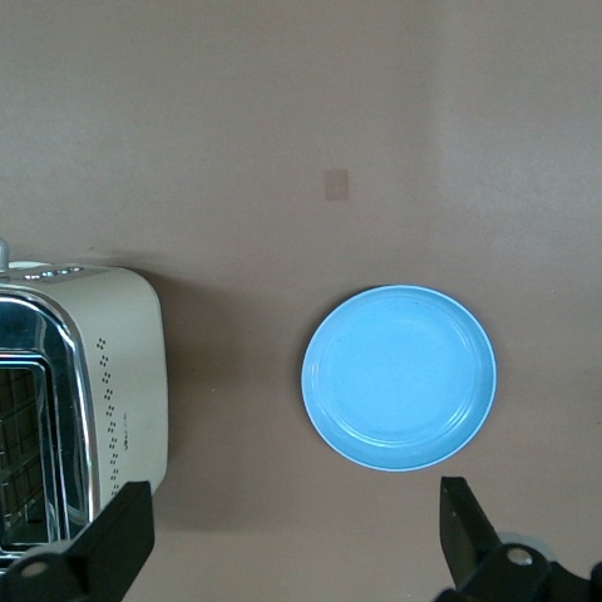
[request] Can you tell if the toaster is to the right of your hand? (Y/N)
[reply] N
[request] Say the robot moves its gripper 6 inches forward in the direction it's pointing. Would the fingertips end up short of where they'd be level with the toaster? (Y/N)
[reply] Y
